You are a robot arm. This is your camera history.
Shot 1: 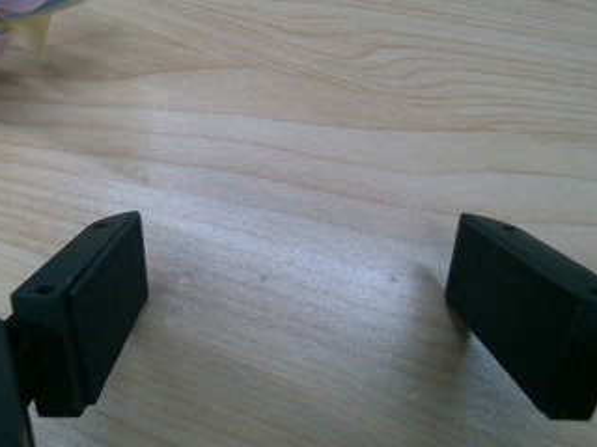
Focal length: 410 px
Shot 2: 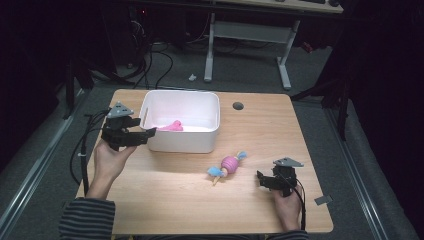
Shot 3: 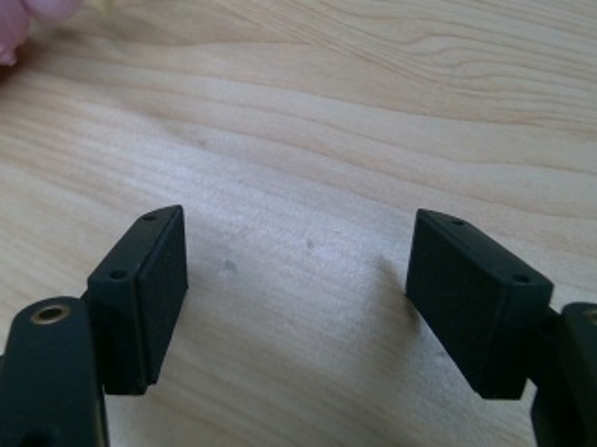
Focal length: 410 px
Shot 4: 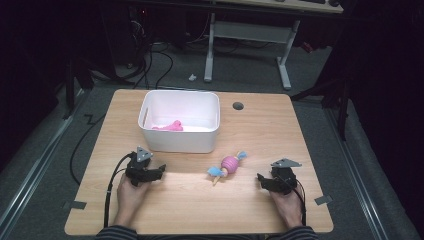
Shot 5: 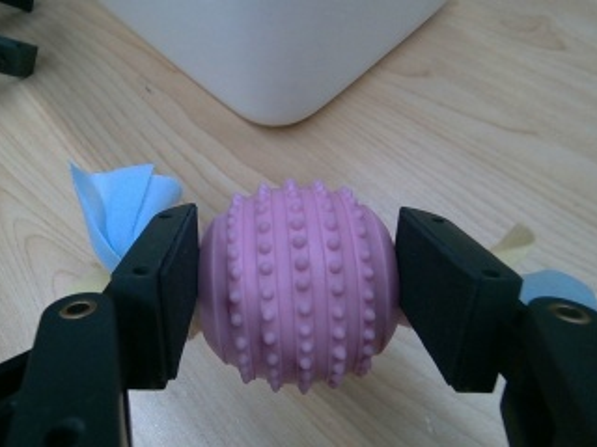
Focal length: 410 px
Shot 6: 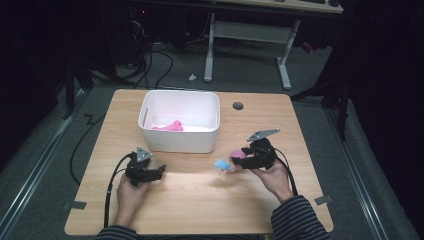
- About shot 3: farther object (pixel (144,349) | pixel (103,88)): Pixel (103,88).
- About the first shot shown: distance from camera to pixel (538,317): 68 mm.
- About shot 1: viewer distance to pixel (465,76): 143 mm.
